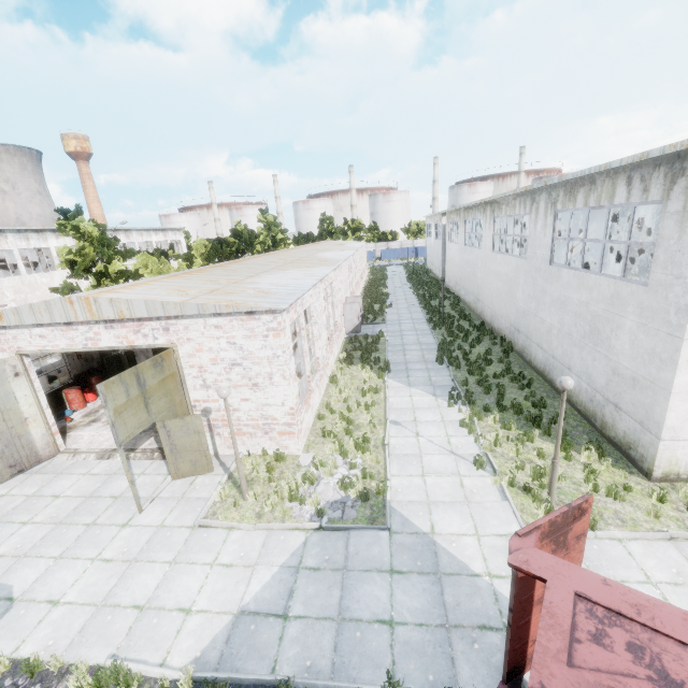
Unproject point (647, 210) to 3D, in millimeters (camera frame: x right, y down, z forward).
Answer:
(49382, -21763, 55938)

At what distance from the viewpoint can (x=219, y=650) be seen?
6156 mm

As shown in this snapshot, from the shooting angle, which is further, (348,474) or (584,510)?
(348,474)

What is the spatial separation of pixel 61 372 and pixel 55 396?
10.5 ft

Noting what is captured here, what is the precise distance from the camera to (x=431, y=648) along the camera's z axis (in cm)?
592

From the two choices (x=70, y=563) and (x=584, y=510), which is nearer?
(x=584, y=510)

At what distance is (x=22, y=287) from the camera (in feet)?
115

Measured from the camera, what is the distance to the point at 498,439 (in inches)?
433

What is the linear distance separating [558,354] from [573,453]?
15.3 feet

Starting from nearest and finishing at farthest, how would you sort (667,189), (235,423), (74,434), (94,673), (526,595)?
(526,595), (94,673), (667,189), (235,423), (74,434)

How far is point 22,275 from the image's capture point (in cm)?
3519

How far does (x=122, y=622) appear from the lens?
677 centimetres

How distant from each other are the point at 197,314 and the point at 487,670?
10234mm

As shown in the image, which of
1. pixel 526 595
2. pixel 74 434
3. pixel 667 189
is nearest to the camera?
pixel 526 595

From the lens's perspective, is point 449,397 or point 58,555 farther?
point 449,397

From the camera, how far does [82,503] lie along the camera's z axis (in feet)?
33.1

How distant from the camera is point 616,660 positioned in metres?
3.05

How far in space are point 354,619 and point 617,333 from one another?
10.2 meters

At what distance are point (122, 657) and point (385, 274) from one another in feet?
159

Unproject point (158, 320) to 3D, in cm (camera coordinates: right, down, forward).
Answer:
(-563, -70, 1045)

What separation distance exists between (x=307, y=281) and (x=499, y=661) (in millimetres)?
12422

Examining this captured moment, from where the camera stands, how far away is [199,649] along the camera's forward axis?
620 cm

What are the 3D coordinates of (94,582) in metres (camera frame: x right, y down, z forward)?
(-5.56, 5.30, 7.66)
